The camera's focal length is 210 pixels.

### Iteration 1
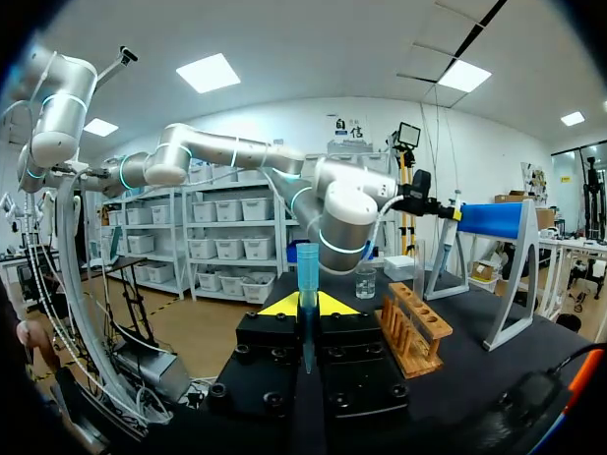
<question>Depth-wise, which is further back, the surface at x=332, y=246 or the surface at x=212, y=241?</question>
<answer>the surface at x=212, y=241</answer>
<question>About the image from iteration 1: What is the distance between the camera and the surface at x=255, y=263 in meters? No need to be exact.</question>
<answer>2.1 m</answer>
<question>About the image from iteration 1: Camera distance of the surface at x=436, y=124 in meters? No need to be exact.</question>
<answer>2.3 m</answer>

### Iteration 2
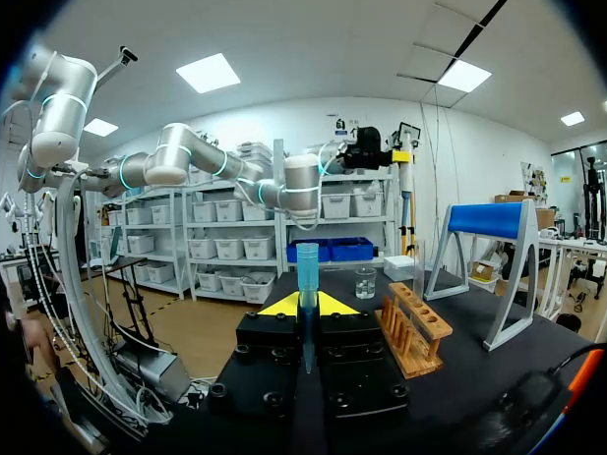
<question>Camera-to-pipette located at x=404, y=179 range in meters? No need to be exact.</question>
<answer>0.4 m</answer>
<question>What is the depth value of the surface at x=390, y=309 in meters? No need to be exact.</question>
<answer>0.4 m</answer>
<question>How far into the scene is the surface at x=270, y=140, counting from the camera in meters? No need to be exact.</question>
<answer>2.6 m</answer>
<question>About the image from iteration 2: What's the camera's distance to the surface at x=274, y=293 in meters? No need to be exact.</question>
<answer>0.7 m</answer>
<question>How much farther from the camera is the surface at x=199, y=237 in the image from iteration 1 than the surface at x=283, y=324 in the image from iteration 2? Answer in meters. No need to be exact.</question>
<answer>2.5 m</answer>
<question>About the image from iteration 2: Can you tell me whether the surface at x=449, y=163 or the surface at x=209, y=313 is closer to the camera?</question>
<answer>the surface at x=209, y=313</answer>
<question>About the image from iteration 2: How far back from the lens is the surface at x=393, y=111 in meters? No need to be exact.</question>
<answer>2.4 m</answer>
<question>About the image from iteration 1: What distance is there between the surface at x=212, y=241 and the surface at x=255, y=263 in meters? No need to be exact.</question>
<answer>0.6 m</answer>
